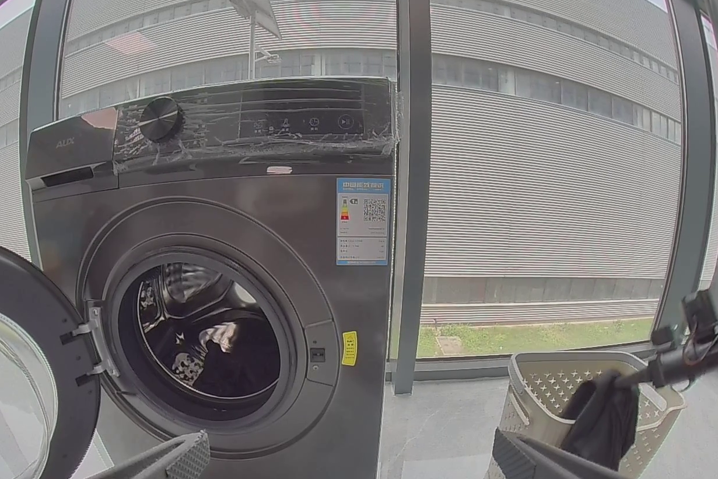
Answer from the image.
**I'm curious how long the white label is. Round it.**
11 cm

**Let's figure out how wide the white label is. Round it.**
7 cm

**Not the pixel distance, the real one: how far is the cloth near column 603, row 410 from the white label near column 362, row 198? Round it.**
53 cm

